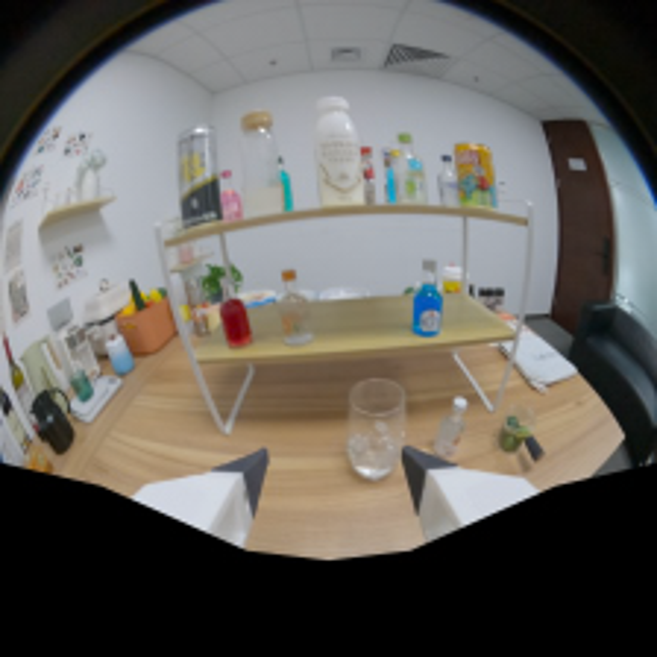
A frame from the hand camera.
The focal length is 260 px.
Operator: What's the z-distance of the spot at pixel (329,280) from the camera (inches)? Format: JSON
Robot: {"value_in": 84.0}
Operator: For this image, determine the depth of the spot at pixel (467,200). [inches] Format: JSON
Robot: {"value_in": 10.1}
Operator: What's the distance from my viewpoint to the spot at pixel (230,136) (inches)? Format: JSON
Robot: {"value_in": 62.0}
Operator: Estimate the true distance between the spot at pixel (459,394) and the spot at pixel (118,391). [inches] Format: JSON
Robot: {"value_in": 32.6}
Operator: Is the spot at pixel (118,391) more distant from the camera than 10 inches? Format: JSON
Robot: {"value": true}
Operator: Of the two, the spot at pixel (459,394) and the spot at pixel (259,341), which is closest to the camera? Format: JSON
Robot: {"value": "spot at pixel (259,341)"}
